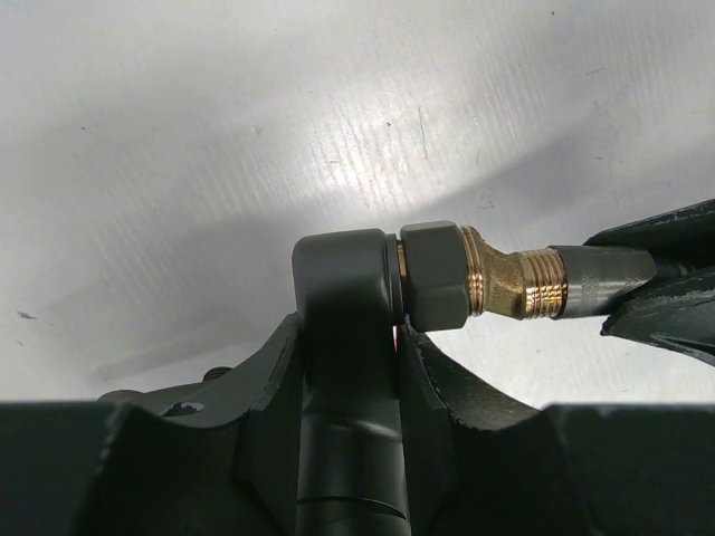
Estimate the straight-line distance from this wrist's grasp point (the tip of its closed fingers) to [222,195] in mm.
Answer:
97

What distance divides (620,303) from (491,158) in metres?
0.12

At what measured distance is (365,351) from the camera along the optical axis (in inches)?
4.81

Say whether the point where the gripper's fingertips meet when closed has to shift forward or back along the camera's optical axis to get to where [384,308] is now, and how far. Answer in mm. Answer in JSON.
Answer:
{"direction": "back", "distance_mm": 32}

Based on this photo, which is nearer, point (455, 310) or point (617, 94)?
point (455, 310)

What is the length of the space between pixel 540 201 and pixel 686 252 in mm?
112

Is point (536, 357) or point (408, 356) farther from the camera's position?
point (536, 357)

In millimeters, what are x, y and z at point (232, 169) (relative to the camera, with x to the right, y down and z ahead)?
(-58, -48, 200)

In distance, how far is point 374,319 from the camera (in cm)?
11.9

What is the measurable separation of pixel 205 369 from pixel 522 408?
179 mm

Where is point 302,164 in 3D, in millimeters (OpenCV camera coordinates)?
(-27, -52, 205)

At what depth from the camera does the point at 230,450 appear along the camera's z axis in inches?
2.29

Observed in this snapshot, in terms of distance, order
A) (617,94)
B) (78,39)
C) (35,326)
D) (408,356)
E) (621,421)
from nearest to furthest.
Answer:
1. (621,421)
2. (408,356)
3. (78,39)
4. (35,326)
5. (617,94)

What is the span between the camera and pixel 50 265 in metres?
0.19

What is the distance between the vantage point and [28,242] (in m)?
0.19

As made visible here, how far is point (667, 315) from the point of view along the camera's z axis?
0.382 feet

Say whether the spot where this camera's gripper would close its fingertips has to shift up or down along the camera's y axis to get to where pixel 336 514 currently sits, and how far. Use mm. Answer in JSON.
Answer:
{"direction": "down", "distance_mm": 43}

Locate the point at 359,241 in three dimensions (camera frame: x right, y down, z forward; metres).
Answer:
(0.000, -0.009, 0.121)

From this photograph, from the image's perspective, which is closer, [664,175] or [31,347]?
[31,347]

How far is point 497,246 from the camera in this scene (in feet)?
0.76

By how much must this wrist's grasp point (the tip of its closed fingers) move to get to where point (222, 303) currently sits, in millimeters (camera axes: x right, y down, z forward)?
(-65, -3, 63)

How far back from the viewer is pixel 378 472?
0.390ft

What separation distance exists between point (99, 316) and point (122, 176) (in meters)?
0.07

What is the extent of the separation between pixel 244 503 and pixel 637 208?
0.846ft

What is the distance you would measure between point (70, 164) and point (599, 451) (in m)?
0.22

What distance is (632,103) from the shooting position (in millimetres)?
228

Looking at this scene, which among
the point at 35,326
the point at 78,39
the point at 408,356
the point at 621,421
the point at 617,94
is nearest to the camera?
the point at 621,421
